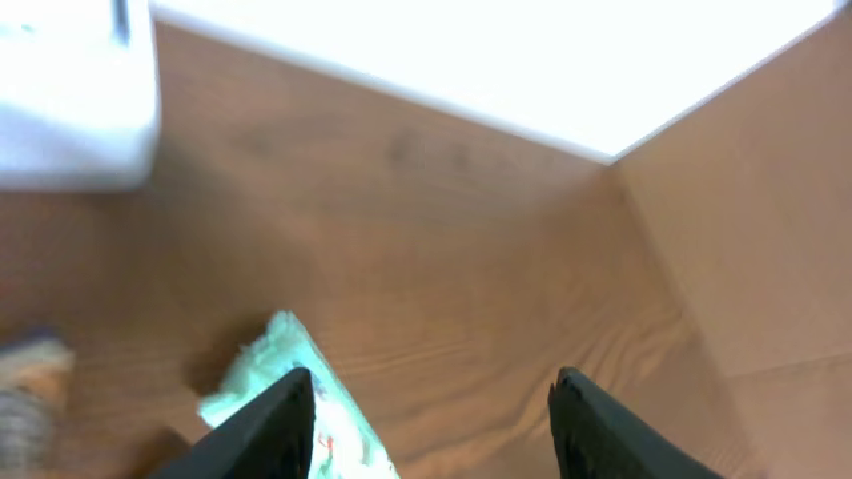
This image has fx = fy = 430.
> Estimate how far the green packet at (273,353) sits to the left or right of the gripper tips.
7.5 cm left
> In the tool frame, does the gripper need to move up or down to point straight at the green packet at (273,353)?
down
